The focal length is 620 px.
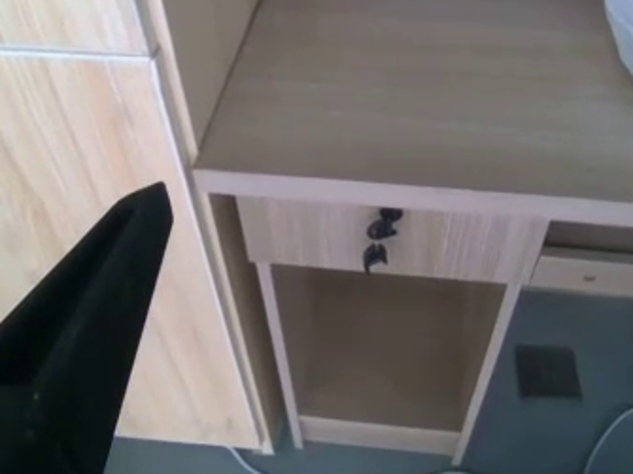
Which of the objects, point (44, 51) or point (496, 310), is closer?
point (44, 51)

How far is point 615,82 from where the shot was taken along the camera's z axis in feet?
1.825

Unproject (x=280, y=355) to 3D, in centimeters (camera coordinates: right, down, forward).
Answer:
(-4.1, 14.5, 75.9)

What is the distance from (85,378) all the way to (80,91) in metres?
0.403

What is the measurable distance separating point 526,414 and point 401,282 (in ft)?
0.962

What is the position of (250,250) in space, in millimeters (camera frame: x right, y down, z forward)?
(-60, 12, 582)

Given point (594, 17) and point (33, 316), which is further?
point (594, 17)

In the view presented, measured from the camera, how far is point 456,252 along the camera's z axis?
0.552 metres

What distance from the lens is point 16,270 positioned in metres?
0.628

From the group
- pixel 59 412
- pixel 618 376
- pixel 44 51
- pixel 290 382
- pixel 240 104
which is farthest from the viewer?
pixel 618 376

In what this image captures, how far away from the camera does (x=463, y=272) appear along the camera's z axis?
22.67 inches

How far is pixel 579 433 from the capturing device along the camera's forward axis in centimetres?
97.1

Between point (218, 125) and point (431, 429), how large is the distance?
1.877 ft

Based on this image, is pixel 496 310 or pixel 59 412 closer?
pixel 59 412

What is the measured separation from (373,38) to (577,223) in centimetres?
26.3

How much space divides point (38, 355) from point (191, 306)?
0.561m

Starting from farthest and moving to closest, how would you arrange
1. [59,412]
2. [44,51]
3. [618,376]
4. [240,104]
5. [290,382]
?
[618,376] > [290,382] > [240,104] > [44,51] > [59,412]

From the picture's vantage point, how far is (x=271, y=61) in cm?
58.6

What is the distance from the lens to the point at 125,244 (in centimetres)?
10.8

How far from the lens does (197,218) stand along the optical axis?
540mm

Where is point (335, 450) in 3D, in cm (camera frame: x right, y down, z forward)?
(3.2, 33.4, 97.3)

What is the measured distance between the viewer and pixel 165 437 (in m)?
0.904

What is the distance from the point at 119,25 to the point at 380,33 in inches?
11.29
